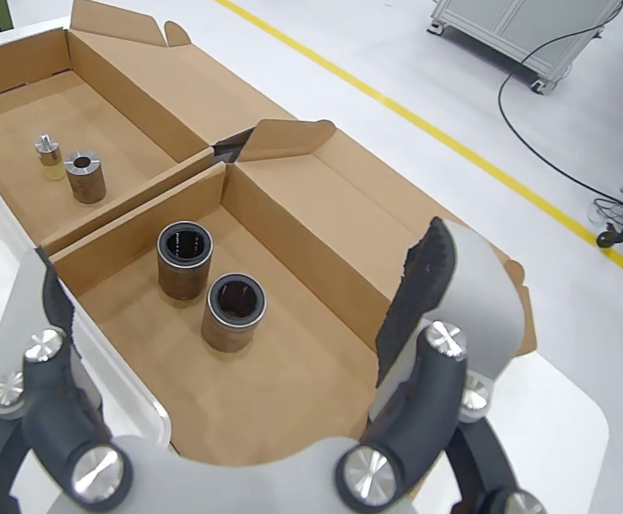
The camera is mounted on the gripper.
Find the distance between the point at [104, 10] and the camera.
49.0 centimeters, roughly.
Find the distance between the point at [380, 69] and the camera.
217.4 centimeters, roughly.
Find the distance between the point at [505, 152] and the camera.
206.0 centimeters, roughly.
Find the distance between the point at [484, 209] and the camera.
170.4 centimeters, roughly.
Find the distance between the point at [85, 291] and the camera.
33.9 centimeters, roughly.
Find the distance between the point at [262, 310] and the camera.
31.3 centimeters, roughly.
